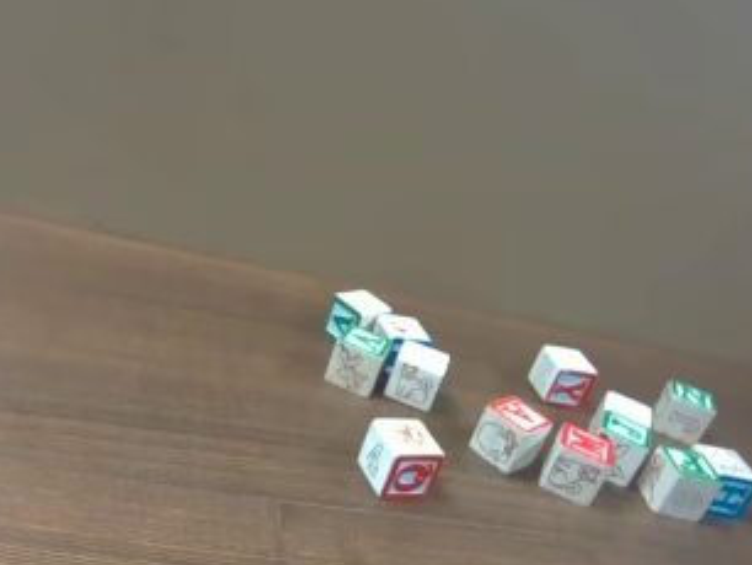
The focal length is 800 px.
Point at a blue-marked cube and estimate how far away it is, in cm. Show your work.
Pixel: (738, 492)
Edge pixels: (723, 447), (739, 516)
Apparent span = √((739 − 723)² + (516 − 447)²) = 71 px
Real span ≈ 4.2 cm
Distance = focal length × real span ÷ apparent span = 800 × 4.2 ÷ 71 = 47.3 cm
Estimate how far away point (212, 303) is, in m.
0.563
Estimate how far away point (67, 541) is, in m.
0.338
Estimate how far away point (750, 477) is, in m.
0.466
